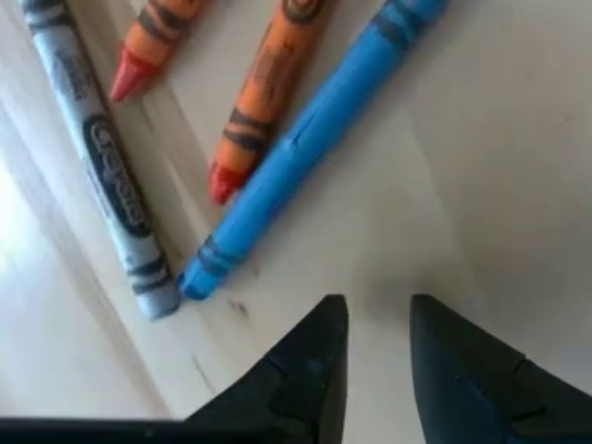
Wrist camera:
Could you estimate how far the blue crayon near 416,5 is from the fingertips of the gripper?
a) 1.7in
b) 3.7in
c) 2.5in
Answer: c
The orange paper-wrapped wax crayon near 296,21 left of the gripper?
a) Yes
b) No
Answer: a
